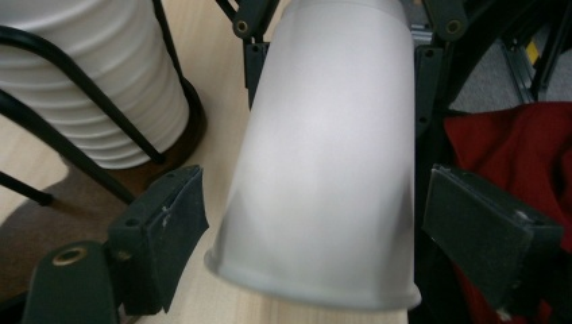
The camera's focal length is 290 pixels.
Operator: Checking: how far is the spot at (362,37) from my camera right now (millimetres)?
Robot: 102 mm.
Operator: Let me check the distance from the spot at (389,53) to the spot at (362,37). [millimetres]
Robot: I'd say 11 mm.
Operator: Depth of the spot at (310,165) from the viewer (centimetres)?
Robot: It's roughly 8.9 cm from the lens.
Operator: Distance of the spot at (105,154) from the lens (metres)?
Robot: Its depth is about 0.185 m.
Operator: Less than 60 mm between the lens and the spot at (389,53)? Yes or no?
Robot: No.
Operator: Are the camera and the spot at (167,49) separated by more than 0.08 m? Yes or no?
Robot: Yes.
